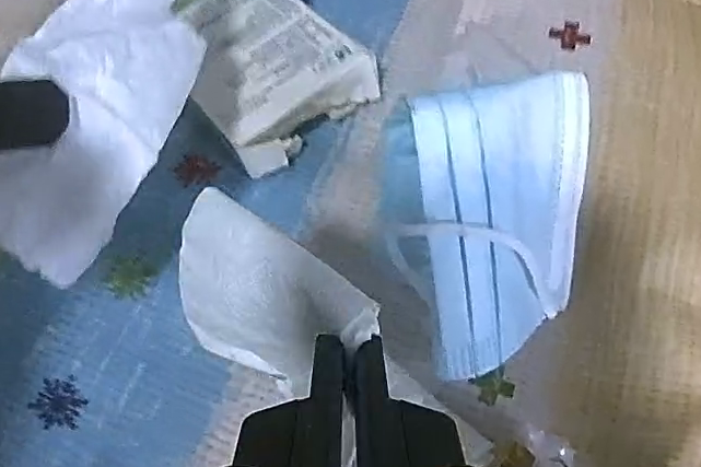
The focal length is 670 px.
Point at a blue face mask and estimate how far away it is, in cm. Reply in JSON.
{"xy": [485, 171], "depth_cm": 19.3}
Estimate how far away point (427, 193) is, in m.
0.188
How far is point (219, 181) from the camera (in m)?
0.280
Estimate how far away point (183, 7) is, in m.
0.353
